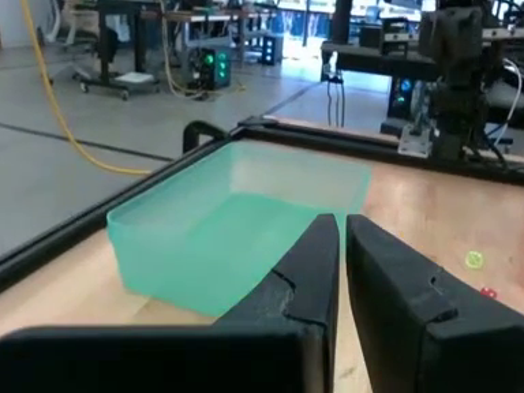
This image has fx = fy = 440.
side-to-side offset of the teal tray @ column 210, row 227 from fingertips Left 10.9 centimetres.
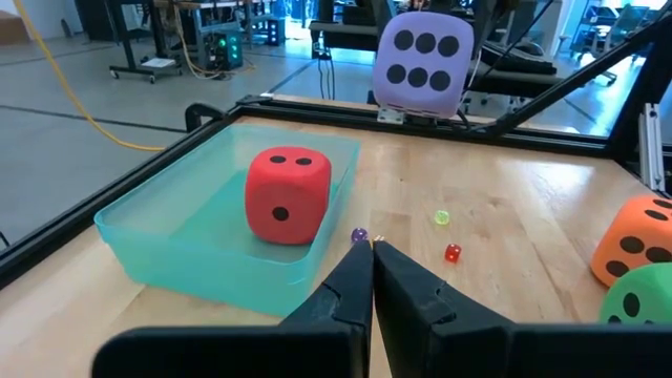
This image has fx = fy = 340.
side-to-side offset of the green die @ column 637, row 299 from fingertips Right 20.6 centimetres.
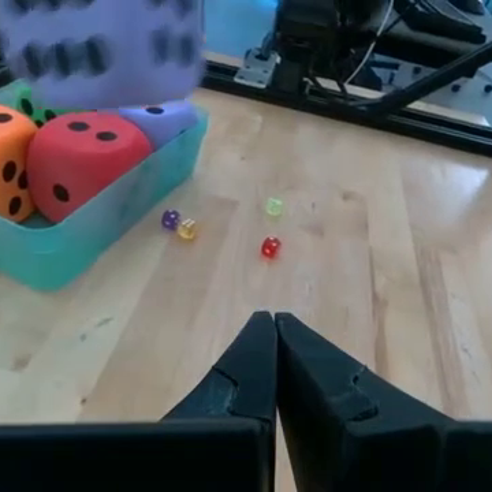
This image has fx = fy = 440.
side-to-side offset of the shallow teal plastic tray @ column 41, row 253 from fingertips Left 14.0 centimetres.
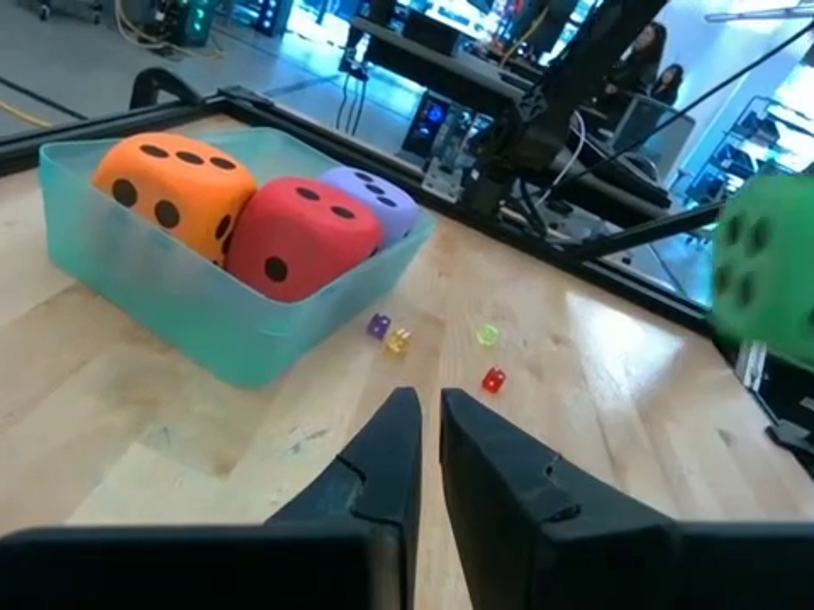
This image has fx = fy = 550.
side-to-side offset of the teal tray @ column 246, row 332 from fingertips Left 8.1 centimetres.
